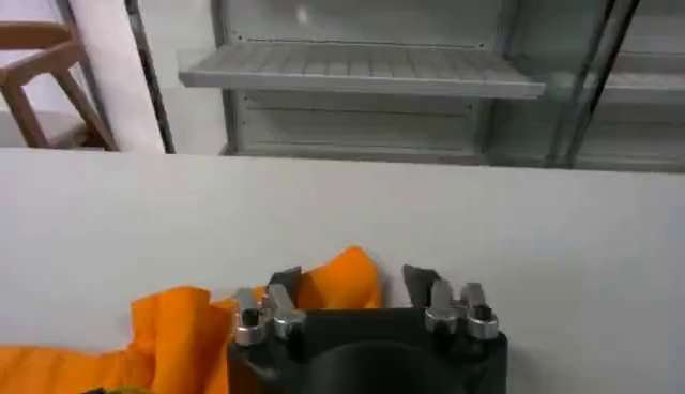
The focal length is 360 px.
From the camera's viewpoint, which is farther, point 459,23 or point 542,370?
point 459,23

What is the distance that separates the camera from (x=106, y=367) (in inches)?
6.76

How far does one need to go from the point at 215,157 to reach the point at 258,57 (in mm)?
746

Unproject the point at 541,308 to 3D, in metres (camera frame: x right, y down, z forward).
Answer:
(0.116, 0.062, 0.210)

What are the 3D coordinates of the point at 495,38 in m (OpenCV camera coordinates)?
(0.476, -0.531, 1.128)

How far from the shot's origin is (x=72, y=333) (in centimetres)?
18.9

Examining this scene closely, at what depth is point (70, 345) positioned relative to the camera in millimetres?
183

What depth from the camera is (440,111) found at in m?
1.242

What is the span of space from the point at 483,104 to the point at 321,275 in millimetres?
1167

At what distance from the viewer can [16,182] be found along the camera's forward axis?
0.313 meters

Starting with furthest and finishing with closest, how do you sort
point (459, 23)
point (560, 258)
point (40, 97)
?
point (40, 97)
point (459, 23)
point (560, 258)

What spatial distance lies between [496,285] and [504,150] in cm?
102.6

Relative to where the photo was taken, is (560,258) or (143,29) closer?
(560,258)

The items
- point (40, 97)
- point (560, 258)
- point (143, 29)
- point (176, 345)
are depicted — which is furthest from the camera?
point (40, 97)

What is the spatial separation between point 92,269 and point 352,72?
794 millimetres

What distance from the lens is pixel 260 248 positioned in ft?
0.810

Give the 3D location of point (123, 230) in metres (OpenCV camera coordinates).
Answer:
(-0.165, 0.020, 0.260)

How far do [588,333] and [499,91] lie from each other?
2.601 ft

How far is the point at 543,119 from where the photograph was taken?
0.896 m

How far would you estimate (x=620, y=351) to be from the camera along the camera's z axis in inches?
7.36

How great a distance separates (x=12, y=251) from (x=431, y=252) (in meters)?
0.288

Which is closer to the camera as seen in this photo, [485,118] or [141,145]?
[485,118]

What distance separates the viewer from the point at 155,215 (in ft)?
0.907
